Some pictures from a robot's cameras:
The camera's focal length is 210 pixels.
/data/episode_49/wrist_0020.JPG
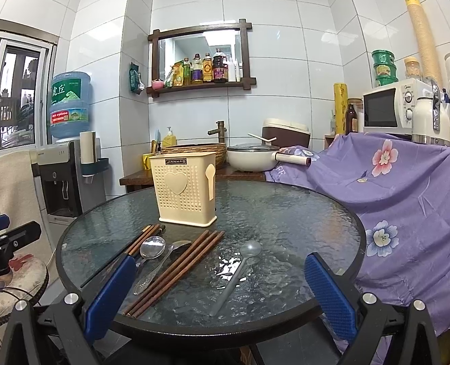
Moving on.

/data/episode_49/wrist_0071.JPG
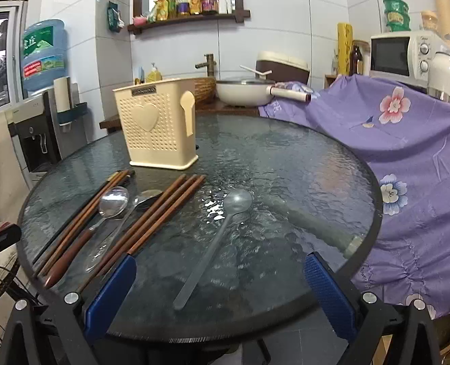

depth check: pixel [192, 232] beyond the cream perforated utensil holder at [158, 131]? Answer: No
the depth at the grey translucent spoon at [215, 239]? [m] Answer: 0.217 meters, roughly.
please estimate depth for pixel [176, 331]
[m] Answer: It's roughly 0.122 meters from the lens.
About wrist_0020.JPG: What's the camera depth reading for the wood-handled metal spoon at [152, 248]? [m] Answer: The camera is 0.327 meters from the wood-handled metal spoon at [152, 248].
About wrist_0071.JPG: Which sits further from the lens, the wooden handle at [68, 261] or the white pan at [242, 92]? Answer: I think the white pan.
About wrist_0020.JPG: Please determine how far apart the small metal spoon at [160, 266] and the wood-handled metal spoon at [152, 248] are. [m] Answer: 0.044 meters or so.
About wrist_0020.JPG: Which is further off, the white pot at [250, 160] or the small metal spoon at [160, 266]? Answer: My answer is the white pot.
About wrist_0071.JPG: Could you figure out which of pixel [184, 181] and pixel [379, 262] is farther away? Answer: Pixel [379, 262], by depth.
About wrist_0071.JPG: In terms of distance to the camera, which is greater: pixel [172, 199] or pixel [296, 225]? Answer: It would be pixel [172, 199].
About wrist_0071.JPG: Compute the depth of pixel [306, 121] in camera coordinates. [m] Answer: Depth: 0.789 meters.
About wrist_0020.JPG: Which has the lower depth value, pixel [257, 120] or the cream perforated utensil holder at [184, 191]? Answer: the cream perforated utensil holder at [184, 191]
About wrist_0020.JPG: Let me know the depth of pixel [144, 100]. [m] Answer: Roughly 1.361 meters.
